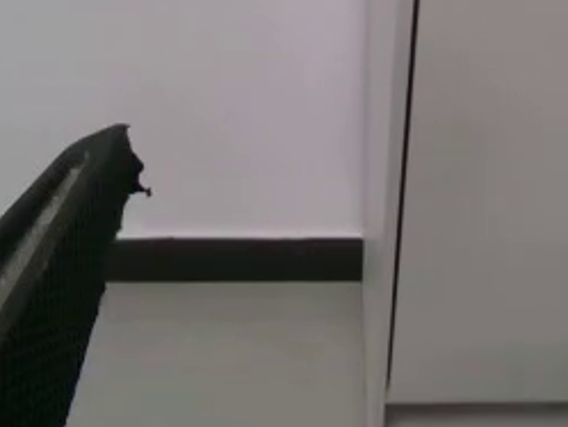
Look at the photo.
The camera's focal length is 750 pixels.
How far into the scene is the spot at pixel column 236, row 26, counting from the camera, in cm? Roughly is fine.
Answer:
Roughly 75 centimetres from the viewpoint.
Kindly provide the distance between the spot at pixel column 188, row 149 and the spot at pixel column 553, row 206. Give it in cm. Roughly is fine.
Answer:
That's roughly 45 centimetres.
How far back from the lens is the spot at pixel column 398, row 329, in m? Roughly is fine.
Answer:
Roughly 0.62 metres from the viewpoint.
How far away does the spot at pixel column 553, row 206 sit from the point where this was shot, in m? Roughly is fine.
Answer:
Close to 0.53 metres.
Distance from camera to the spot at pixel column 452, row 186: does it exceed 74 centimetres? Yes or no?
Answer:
No.
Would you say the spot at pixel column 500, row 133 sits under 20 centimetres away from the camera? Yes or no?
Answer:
No.
